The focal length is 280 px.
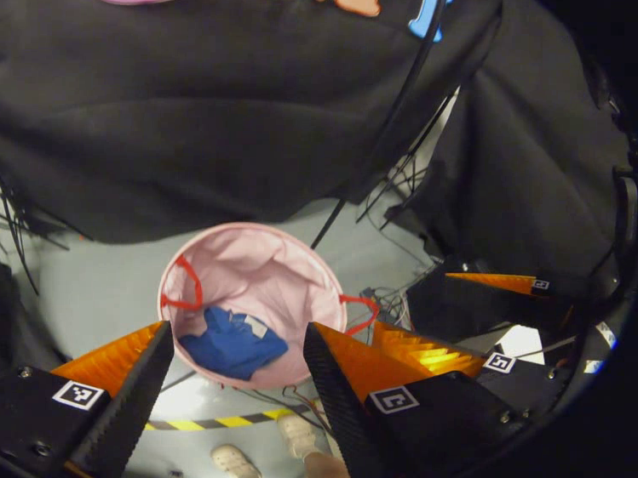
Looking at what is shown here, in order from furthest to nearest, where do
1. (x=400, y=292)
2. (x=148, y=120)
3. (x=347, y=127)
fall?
(x=400, y=292)
(x=347, y=127)
(x=148, y=120)

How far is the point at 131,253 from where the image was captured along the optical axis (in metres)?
0.860

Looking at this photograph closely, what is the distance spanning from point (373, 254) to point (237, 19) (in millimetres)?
1164

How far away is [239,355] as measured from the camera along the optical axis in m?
0.600

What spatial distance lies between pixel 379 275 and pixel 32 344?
4.434ft

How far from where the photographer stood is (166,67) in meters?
0.386

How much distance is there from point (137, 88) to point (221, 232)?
1.359 ft

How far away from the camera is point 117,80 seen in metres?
0.347

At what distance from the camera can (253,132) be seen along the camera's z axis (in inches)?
25.52

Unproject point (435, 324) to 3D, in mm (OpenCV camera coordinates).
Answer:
(484, 377, 973)

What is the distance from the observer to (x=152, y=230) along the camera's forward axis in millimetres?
843

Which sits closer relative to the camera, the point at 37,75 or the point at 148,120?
the point at 37,75

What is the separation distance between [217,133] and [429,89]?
0.610 meters

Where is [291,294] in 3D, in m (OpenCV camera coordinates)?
(-0.065, 0.163, 0.686)

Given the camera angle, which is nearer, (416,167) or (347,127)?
(347,127)

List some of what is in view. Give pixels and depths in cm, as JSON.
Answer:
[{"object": "laundry hamper", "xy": [285, 274], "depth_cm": 66.7}, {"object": "blue clothes", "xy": [232, 345], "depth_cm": 62.6}]

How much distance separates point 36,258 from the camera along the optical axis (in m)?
0.655

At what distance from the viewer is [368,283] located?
45.55 inches
